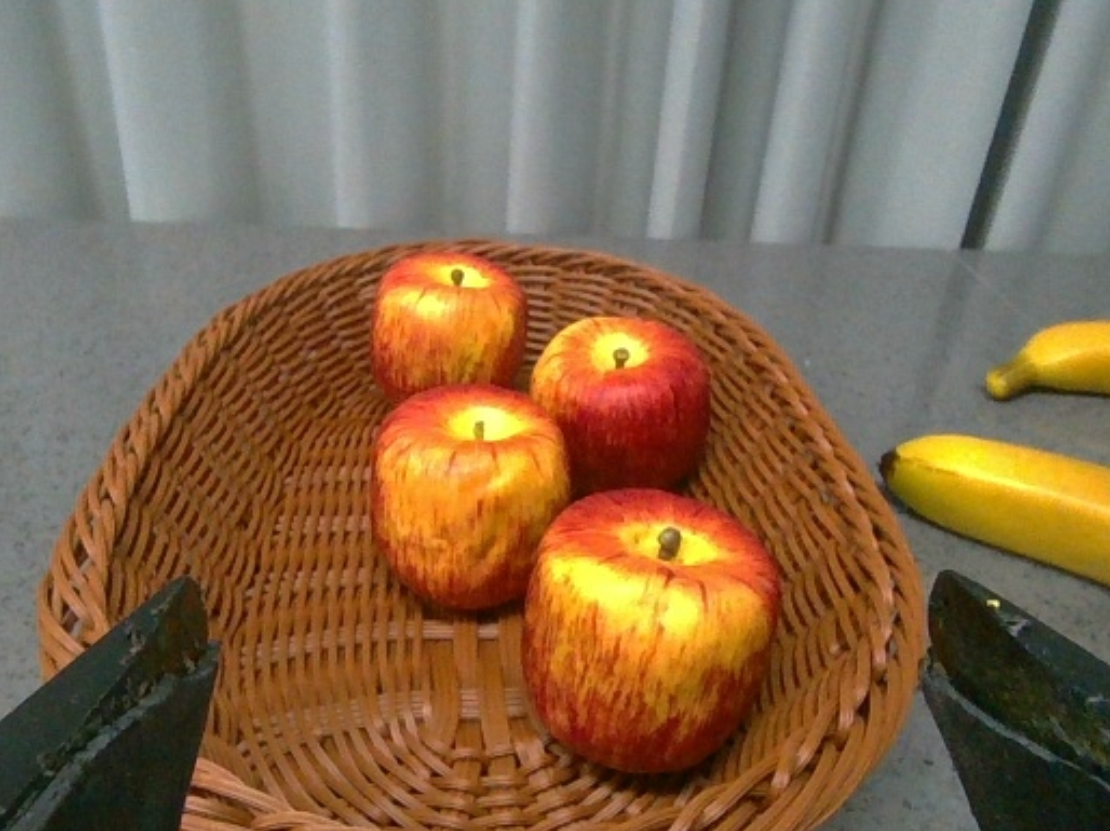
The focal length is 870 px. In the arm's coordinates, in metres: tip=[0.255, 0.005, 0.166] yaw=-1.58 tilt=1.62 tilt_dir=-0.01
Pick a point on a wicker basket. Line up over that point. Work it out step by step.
Wicker basket: pixel (305, 825)
Spot straight below the gripper: below the image
Gap right in the image ≈ -0.041 m
Gap up in the image ≈ 0.028 m
Image right, in the arm's axes = (cos(yaw), sin(yaw)) = (cos(-1.58), sin(-1.58)) = (-0.009, -1.000)
Image up, in the arm's axes = (-sin(yaw), cos(yaw)) = (1.000, -0.009)
Move = gap right * image right + gap up * image up = -0.041 * (-0.009, -1.000) + 0.028 * (1.000, -0.009) = (0.028, 0.041) m
Target = tip + move = (0.255, 0.005) + (0.028, 0.041) = (0.283, 0.046) m
Distance to move = sqrt(0.028^2 + 0.041^2) = 0.050 m
Lined up before the move (within 0.02 m)? 0.050 >= 0.02, so no
